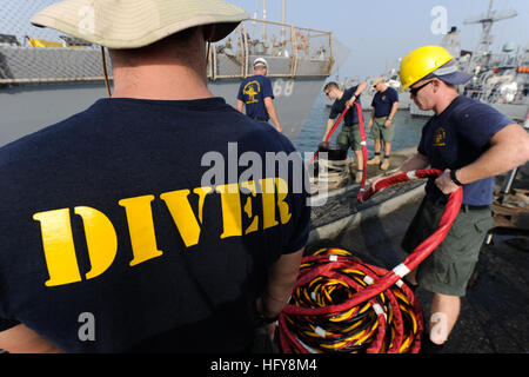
Query: Range to the yellow hard hat at x=422, y=64 (cm)? Use a full sentence.
Result: The camera sees the yellow hard hat at x=422, y=64 at a depth of 152 centimeters.
